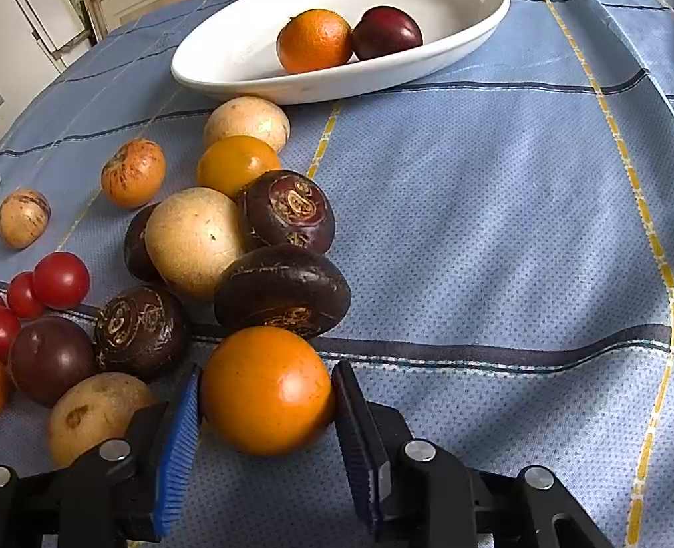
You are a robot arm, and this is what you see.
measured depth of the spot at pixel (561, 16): 254 millimeters
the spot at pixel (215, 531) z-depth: 105 millimeters
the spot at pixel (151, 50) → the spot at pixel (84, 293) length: 408 millimeters
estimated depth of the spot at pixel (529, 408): 109 millimeters
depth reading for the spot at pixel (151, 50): 434 millimeters
